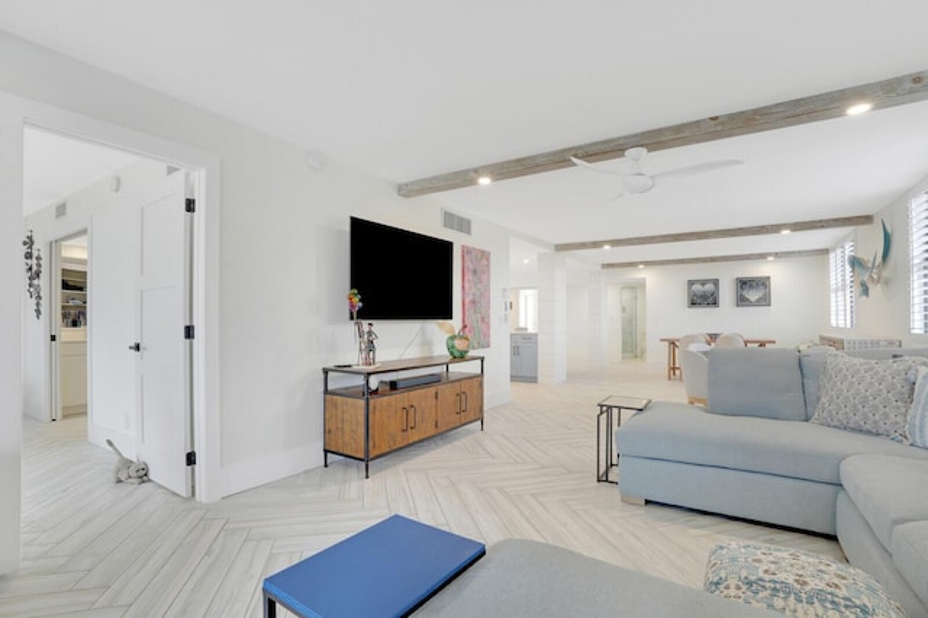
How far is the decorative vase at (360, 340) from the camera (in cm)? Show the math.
Edges: (359, 320), (362, 365)
Real size: about 37.3 cm
Size in pixels = sqrt((362 - 359)^2 + (365 - 320)^2) = 45 px
Focal length: about 460 px
Depth = focal length * real size / size in pixels = 460 * 37.3 / 45 = 381.3 cm
